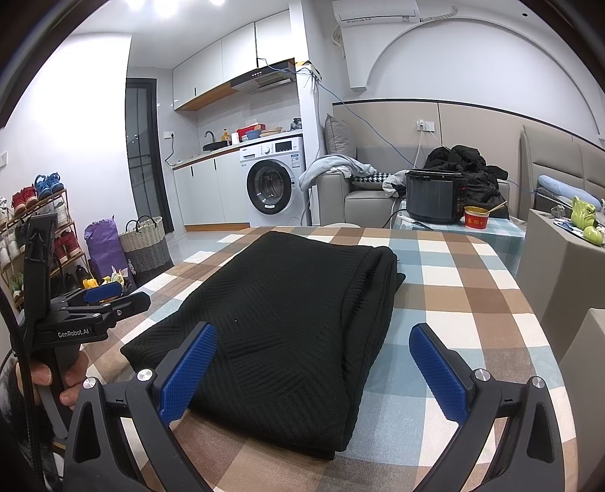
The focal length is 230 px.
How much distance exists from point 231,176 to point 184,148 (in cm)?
126.1

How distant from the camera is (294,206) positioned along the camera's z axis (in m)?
2.08

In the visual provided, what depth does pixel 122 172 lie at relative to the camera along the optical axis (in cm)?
137.5

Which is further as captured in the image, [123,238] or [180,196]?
[180,196]

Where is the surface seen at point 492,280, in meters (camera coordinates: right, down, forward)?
(0.303, 0.035, 0.298)

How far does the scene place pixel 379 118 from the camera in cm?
206.6

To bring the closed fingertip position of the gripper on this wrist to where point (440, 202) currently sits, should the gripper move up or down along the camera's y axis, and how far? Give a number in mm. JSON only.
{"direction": "up", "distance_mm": 283}

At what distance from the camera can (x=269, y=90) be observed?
2337 mm

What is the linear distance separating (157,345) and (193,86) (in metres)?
3.30

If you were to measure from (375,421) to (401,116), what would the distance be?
2.64 metres

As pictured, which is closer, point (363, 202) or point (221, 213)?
point (363, 202)

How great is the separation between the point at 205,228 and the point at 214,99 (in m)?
1.84

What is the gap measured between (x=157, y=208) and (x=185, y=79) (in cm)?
185.5

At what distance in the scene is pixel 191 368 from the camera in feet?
0.25

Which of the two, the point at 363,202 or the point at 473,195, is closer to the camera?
the point at 473,195

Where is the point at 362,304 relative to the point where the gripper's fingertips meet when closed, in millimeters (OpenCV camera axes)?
(62, 19, 147)

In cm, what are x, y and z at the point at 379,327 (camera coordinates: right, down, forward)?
(7.5, 7.5, 24.0)

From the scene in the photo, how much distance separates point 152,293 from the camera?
1.255ft

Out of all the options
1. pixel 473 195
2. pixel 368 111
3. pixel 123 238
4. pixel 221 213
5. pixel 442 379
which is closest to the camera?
pixel 442 379

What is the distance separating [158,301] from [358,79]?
2.66 meters

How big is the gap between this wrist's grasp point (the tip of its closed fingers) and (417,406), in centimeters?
13.2

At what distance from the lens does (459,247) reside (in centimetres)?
42.7

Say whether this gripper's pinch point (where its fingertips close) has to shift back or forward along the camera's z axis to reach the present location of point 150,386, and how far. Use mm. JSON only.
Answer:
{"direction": "back", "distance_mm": 76}

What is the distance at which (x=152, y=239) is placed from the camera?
4.425ft

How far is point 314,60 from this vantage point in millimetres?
1553

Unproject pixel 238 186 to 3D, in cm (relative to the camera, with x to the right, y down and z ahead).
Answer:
(-78.7, -79.9, 233.3)

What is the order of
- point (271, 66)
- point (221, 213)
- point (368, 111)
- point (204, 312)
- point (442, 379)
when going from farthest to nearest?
point (221, 213) → point (368, 111) → point (271, 66) → point (204, 312) → point (442, 379)
